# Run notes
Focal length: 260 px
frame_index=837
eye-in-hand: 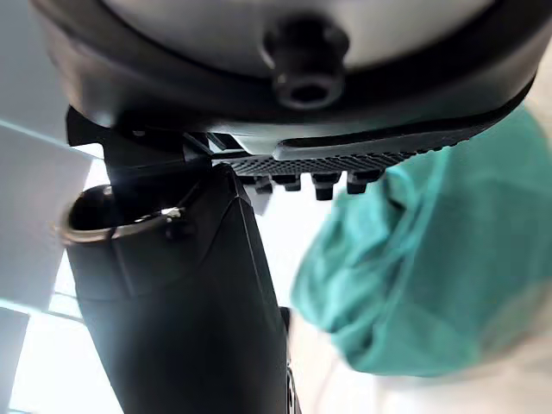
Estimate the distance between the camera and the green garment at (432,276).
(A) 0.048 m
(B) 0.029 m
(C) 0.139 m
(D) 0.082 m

C

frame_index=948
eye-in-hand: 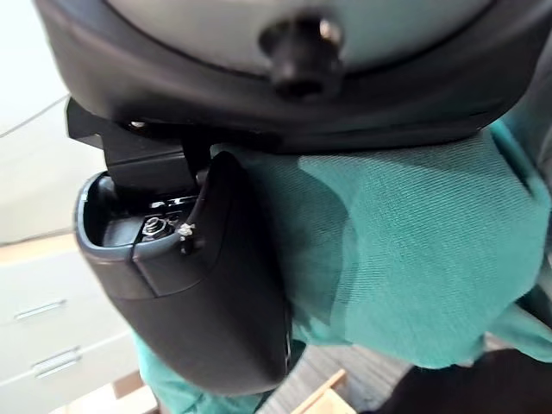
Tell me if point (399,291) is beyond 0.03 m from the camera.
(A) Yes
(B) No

A

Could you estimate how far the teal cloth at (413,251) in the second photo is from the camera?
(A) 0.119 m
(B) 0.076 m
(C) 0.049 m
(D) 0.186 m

B

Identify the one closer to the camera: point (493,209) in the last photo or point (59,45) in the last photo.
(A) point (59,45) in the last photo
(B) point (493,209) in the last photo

A

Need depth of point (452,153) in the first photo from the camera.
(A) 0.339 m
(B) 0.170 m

B

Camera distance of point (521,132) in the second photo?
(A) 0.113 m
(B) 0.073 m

B

